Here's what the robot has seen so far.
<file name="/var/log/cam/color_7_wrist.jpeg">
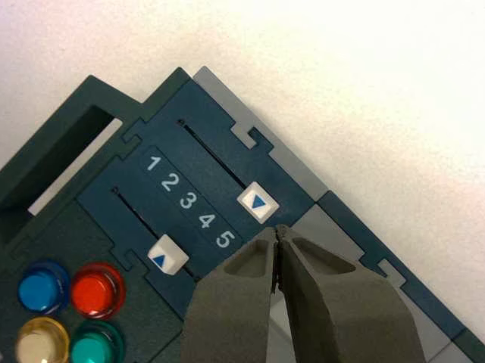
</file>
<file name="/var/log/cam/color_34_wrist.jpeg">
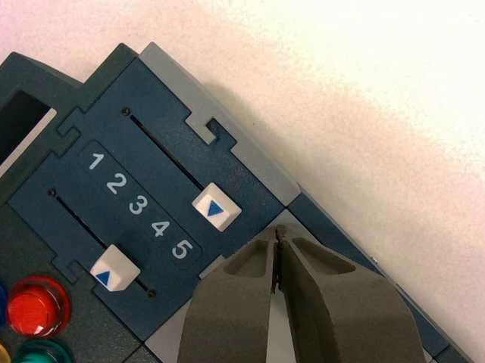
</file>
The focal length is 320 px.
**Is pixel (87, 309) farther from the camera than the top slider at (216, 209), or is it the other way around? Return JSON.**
{"result": "pixel (87, 309)"}

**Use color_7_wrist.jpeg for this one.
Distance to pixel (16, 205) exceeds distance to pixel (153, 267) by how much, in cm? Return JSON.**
{"result_cm": 2.9}

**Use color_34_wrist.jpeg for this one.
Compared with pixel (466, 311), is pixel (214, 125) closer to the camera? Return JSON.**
{"result": true}

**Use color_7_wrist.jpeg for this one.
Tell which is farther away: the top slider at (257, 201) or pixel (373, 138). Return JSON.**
{"result": "pixel (373, 138)"}

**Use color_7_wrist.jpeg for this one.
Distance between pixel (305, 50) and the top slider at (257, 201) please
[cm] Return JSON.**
{"result_cm": 15.9}

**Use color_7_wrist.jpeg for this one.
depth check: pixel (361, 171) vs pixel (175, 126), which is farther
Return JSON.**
{"result": "pixel (361, 171)"}

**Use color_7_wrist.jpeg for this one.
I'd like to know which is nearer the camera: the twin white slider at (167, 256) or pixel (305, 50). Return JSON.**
{"result": "twin white slider at (167, 256)"}

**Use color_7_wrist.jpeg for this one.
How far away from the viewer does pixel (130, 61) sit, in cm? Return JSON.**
{"result_cm": 28.4}

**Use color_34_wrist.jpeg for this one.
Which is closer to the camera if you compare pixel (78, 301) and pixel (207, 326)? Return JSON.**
{"result": "pixel (207, 326)"}

